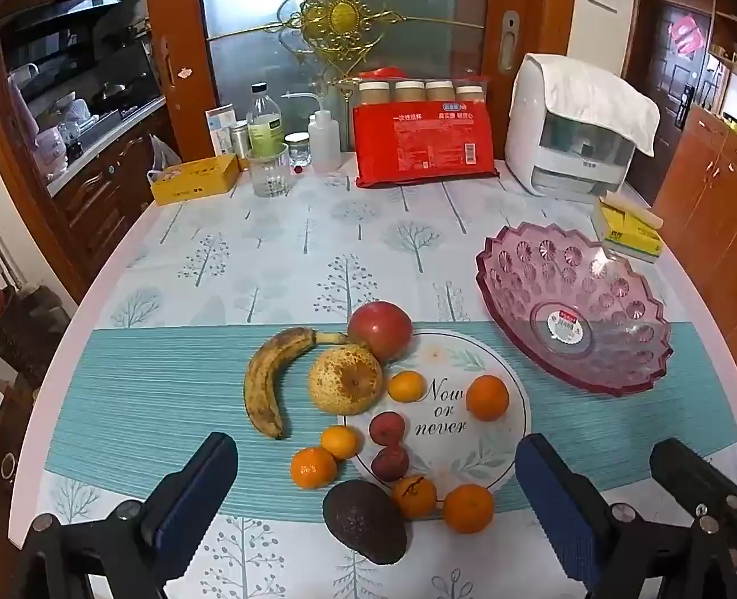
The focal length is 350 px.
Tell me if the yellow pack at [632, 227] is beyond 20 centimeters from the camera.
Yes
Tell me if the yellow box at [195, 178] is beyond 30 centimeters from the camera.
Yes
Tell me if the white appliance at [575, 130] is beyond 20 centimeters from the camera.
Yes
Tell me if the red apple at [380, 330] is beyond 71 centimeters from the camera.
No
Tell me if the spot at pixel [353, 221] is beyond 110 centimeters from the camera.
No
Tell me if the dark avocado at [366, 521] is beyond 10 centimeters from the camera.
Yes
